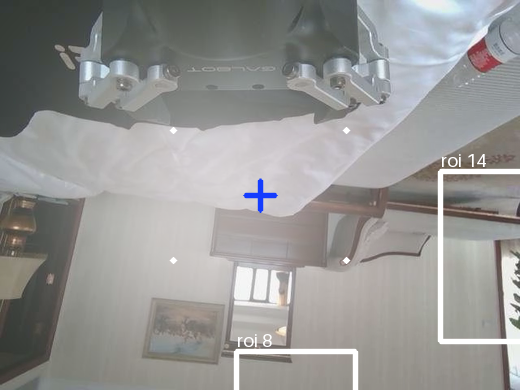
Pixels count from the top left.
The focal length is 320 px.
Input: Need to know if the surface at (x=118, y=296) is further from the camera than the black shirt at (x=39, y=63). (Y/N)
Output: Y.
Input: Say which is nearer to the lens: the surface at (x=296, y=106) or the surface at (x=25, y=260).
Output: The surface at (x=296, y=106).
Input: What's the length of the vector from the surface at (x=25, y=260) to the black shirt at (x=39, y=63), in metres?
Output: 2.28 metres.
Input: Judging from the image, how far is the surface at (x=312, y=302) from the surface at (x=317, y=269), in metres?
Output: 0.36 metres.
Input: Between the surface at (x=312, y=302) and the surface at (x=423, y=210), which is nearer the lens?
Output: The surface at (x=423, y=210).
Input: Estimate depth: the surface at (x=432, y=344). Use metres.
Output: 3.52 metres.
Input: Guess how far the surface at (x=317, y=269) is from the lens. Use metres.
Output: 3.65 metres.
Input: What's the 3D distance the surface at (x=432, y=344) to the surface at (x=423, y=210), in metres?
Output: 1.61 metres.
